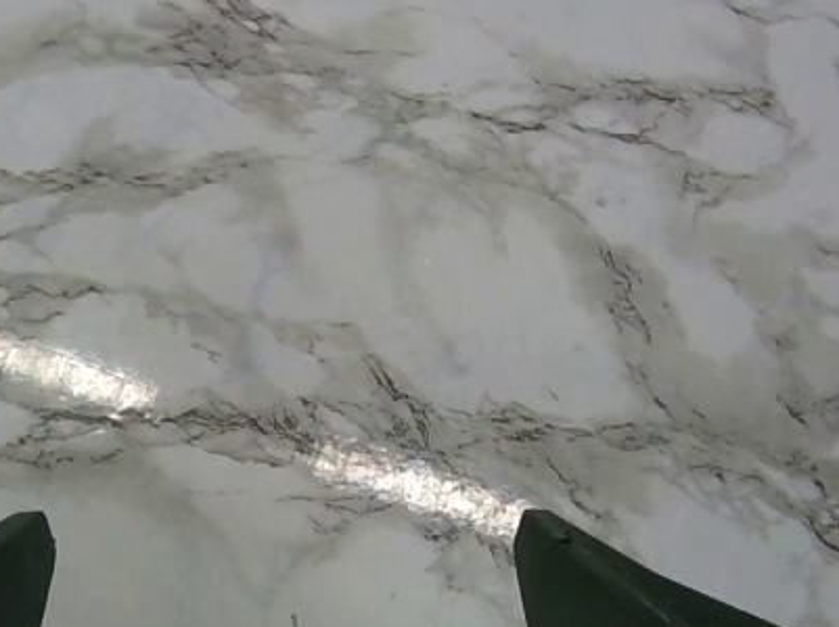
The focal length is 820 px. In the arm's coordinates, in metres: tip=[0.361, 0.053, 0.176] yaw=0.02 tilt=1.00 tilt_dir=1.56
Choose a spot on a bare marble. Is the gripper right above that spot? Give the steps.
Bare marble: at (273, 249)
Going straight down, the gripper lands at: (278, 529)
Error right in the picture ≈ -0.002 m
Error up in the picture ≈ 0.108 m
Picture right, in the arm's axes = (cos(yaw), sin(yaw)) = (cos(0.02), sin(0.02)) = (1.000, 0.020)
Picture up, in the arm's axes = (-sin(yaw), cos(yaw)) = (-0.020, 1.000)
Move = error right · picture right + error up · picture up = -0.002 · (1.000, 0.020) + 0.108 · (-0.020, 1.000) = (-0.004, 0.108) m
Goal = tip + move = (0.361, 0.053) + (-0.004, 0.108) = (0.357, 0.161) m
Distance to move = √((-0.004)² + 0.108²) = 0.108 m
Lined up (within 0.02 m)? 0.108 ≥ 0.02, so no
